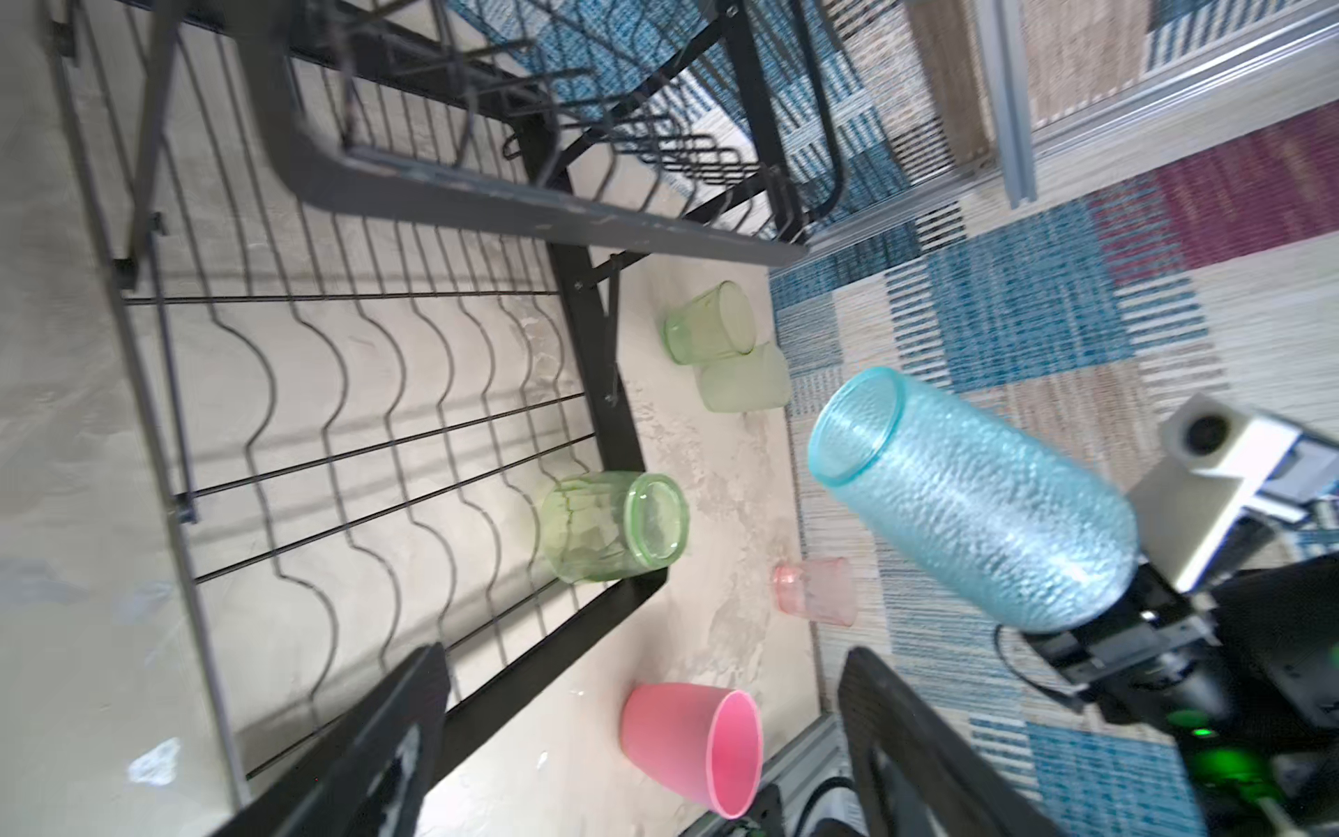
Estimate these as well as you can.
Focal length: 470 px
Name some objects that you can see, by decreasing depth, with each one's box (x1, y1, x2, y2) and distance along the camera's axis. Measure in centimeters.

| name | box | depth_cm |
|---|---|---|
| small pink cup | [772, 557, 857, 627] | 63.1 |
| patchwork rug | [771, 103, 1339, 836] | 60.2 |
| green transparent cup | [697, 342, 792, 413] | 55.6 |
| green transparent cup | [662, 281, 756, 365] | 51.6 |
| green transparent cup | [540, 472, 688, 583] | 32.5 |

